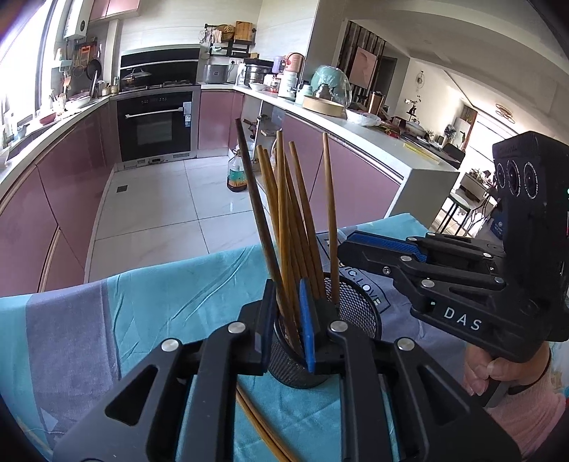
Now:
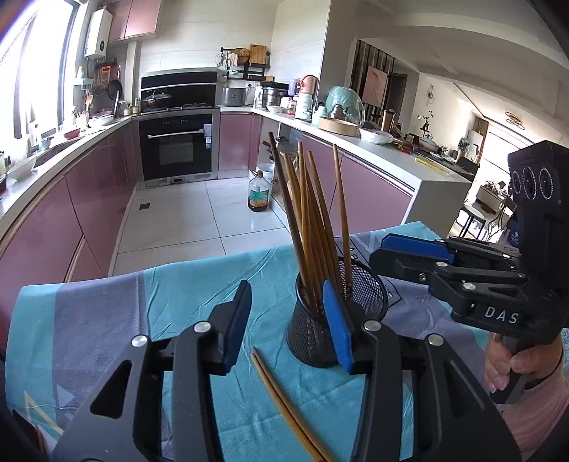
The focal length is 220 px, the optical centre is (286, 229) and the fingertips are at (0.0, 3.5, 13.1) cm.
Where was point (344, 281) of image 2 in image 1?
[329, 291]
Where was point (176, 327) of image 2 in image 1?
[143, 346]
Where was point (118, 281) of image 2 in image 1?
[83, 293]
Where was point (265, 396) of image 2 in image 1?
[244, 421]
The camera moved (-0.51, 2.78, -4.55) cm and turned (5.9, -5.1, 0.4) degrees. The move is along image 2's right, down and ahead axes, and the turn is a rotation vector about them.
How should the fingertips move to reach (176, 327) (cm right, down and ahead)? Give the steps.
In image 1: (143, 346)
Lens distortion: too large to triangulate
Depth ≈ 21.8 cm
Right of the camera ≈ -13.1 cm
Down from the camera ≈ 11.7 cm
From the fingertips = (right, down, depth) - fingertips = (-13.1, 11.7, 21.8) - (0.0, 3.5, 13.1) = (-13.1, 8.2, 8.7) cm
Is that point where the fingertips would close? no
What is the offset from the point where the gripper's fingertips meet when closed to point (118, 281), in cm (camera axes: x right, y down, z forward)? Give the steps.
In image 1: (83, 293)
Lens distortion: too large to triangulate
Depth ≈ 23.8 cm
Right of the camera ≈ -24.1 cm
Down from the camera ≈ 7.6 cm
From the fingertips = (right, down, depth) - fingertips = (-24.1, 7.6, 23.8) - (0.0, 3.5, 13.1) = (-24.1, 4.1, 10.7) cm
Is that point where the fingertips would close? no
